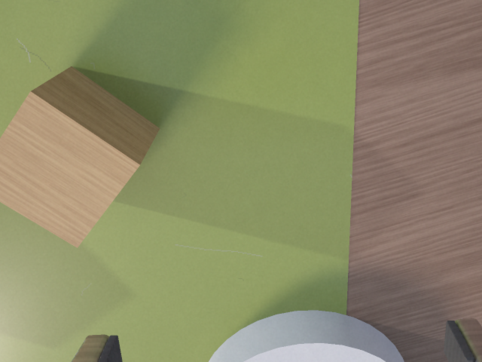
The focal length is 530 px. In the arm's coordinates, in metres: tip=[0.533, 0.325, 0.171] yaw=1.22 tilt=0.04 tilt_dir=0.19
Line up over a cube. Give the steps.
Cube: at (66, 155)
Spot straight below the gripper: (271, 173)
Error right in the image ≈ -0.071 m
Error up in the image ≈ 0.027 m
Image right, in the arm's axes = (cos(yaw), sin(yaw)) = (cos(1.22), sin(1.22)) = (0.344, 0.939)
Image up, in the arm's axes = (-sin(yaw), cos(yaw)) = (-0.939, 0.344)
Move = error right × image right + error up × image up = -0.071 × (0.344, 0.939) + 0.027 × (-0.939, 0.344) = (-0.050, -0.057) m
New position = tip + move = (0.533, 0.325) + (-0.050, -0.057) = (0.483, 0.268) m
Length of the move = √((-0.050)² + (-0.057)²) = 0.076 m
Already lined up (within 0.02 m)? 0.076 ≥ 0.02, so no
